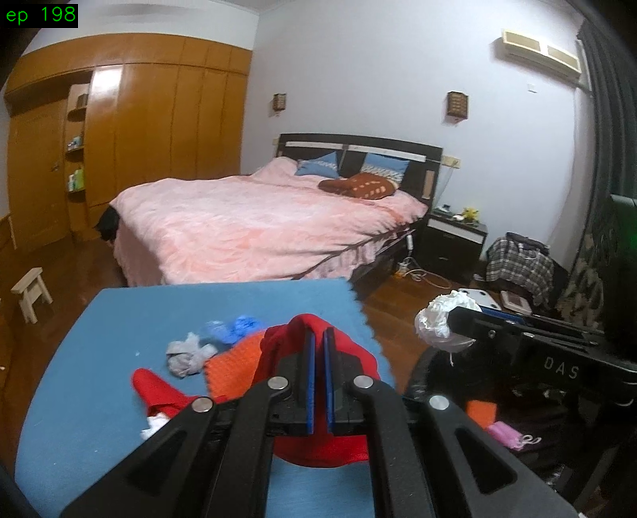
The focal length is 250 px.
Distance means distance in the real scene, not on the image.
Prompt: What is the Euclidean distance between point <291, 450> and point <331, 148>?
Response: Estimated: 265.8 cm.

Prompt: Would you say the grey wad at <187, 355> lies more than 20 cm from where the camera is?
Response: yes

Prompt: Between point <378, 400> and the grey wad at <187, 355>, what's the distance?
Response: About 28.7 cm apart.

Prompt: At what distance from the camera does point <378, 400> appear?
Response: Somewhere near 6.9 cm.

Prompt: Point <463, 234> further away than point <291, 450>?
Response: yes

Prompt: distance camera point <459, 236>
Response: Estimated at 161.2 cm.

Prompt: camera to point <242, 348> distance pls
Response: Estimated at 28.9 cm.

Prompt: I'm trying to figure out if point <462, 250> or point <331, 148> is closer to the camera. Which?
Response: That would be point <462, 250>.

